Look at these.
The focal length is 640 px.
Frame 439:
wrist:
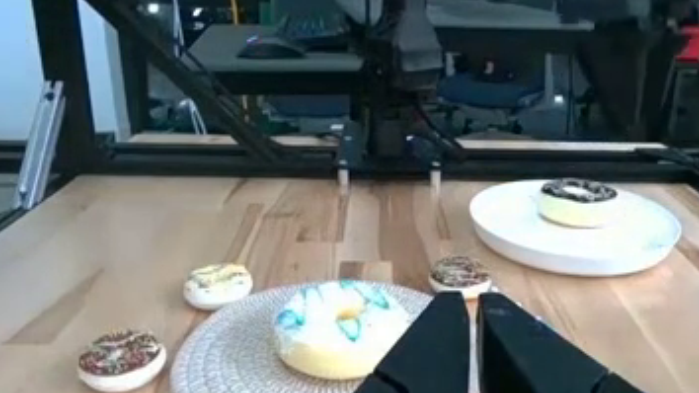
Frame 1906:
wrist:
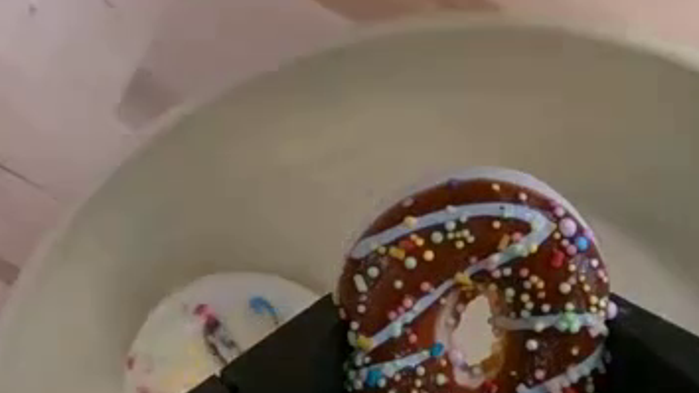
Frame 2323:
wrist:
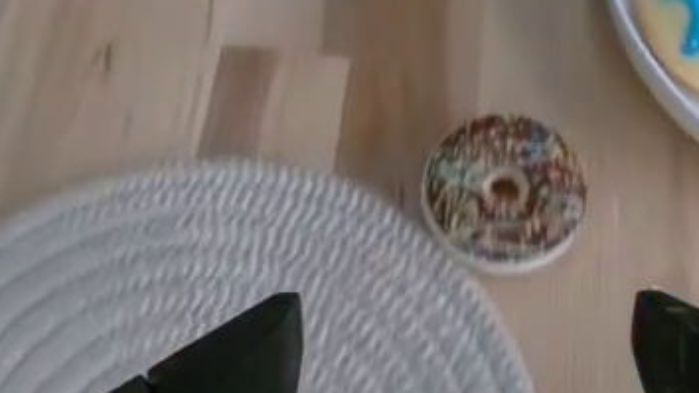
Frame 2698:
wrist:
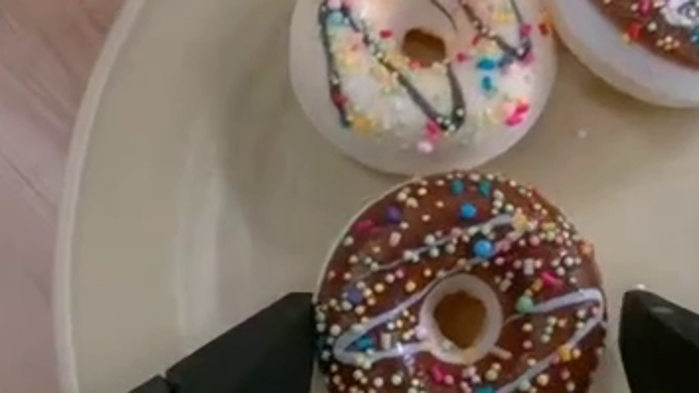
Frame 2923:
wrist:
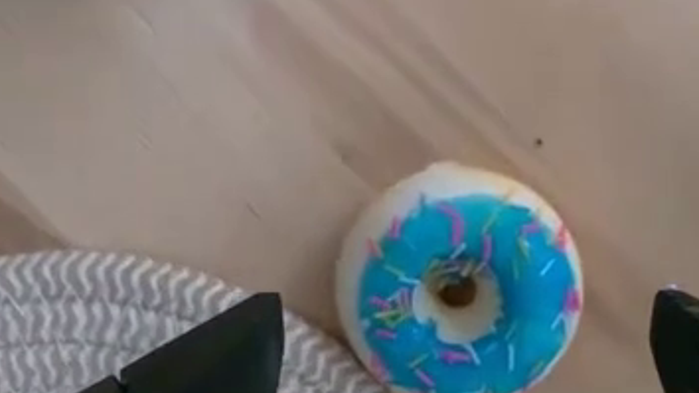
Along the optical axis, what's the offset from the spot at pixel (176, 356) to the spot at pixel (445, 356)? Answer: Roughly 42 millimeters
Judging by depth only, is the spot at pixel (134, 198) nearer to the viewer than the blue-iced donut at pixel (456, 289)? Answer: No
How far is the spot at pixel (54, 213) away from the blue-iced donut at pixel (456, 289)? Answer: Roughly 93 millimeters
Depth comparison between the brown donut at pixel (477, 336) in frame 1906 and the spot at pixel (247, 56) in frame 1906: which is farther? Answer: The spot at pixel (247, 56) in frame 1906
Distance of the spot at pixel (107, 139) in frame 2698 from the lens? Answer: Roughly 116 millimeters
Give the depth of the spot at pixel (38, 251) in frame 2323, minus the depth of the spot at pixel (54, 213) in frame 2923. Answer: 45 millimeters
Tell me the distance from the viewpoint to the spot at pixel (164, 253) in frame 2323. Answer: Roughly 195 millimeters
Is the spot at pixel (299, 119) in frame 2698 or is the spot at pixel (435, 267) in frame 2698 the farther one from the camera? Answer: The spot at pixel (299, 119) in frame 2698
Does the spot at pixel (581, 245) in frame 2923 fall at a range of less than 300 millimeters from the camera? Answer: Yes
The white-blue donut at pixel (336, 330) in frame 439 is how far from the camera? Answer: Roughly 378 millimeters
